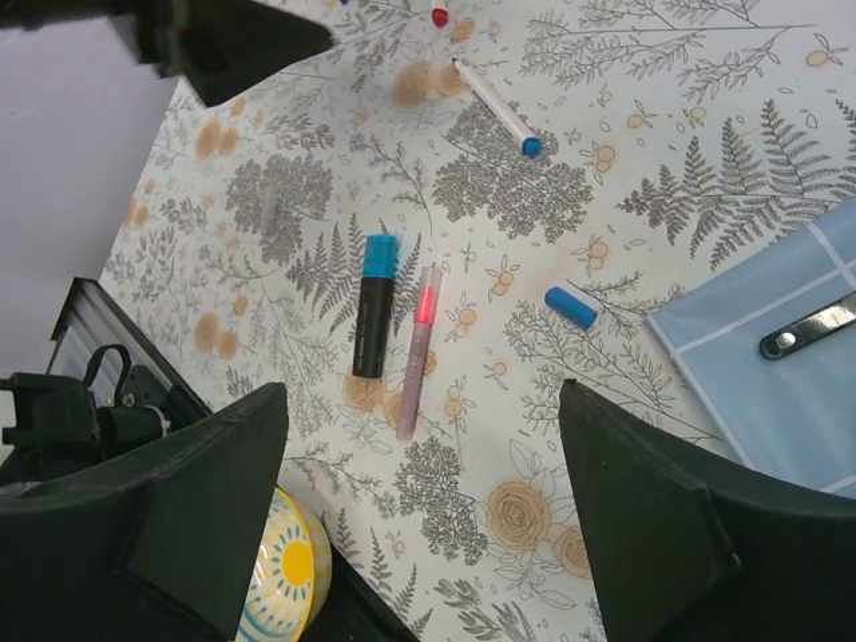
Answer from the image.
Counting only the direction the gripper points, the pink pen at pixel [430, 288] is ahead of the jaw tips by 6.8 inches.
To reach the blue cloth at pixel [785, 411], the hand has to go right.
Centering the tool tip on the blue cap at pixel [381, 246] calls for a sideways translation of 1.3 inches left.
The blue cap at pixel [381, 246] lies ahead of the gripper tips, along the gripper axis, by 8.3 inches.
